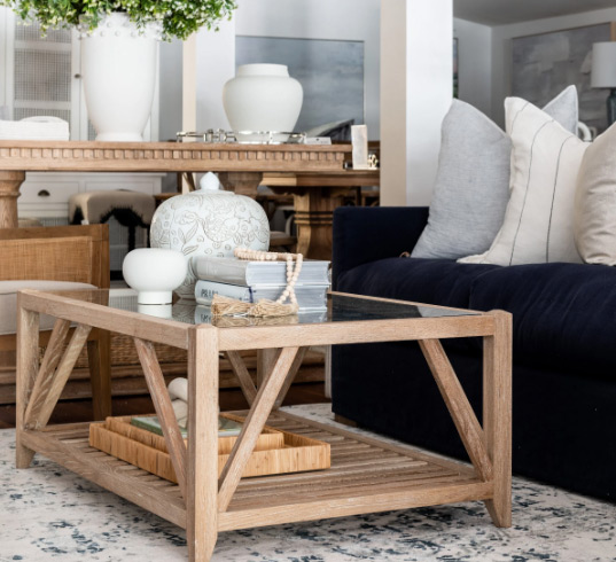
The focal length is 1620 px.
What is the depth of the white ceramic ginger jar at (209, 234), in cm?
379.6
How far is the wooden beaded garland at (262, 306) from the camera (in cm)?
293.5
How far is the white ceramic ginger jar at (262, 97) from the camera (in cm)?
582.2
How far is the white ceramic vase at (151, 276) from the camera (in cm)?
345.5
